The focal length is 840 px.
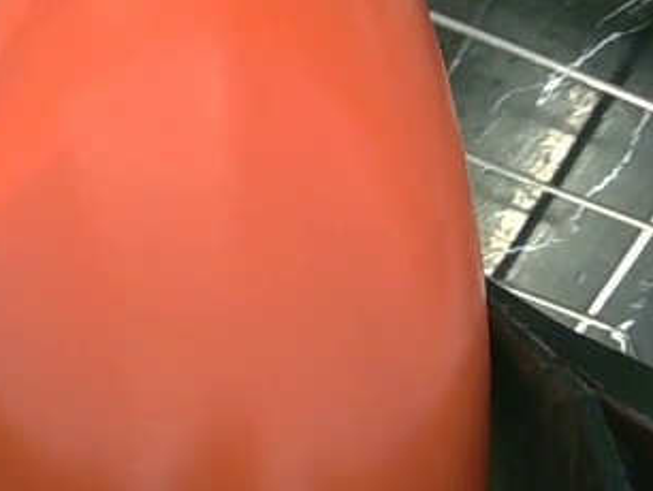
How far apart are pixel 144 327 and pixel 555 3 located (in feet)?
0.580

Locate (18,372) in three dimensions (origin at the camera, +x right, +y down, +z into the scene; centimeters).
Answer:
(-3.2, 1.3, 8.6)

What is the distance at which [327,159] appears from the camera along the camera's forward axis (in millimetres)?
96

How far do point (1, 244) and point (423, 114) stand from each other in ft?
0.183

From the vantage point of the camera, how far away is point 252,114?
0.309 feet

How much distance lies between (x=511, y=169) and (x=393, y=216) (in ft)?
0.521

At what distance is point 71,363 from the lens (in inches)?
3.33

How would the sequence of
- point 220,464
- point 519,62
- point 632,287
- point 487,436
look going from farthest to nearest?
point 632,287 → point 519,62 → point 487,436 → point 220,464

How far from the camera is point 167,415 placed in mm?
83

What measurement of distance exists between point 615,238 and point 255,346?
0.202 metres

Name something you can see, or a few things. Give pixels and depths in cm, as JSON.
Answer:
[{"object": "mug", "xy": [208, 218], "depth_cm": 8.9}]

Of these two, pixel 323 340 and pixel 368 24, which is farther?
pixel 368 24

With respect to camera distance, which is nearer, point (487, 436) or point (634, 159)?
point (487, 436)

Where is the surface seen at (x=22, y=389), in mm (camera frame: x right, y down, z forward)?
(-32, 15, 86)

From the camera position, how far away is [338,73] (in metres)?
0.102

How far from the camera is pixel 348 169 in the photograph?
0.320ft

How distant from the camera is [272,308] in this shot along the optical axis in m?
0.088

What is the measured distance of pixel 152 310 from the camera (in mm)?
85
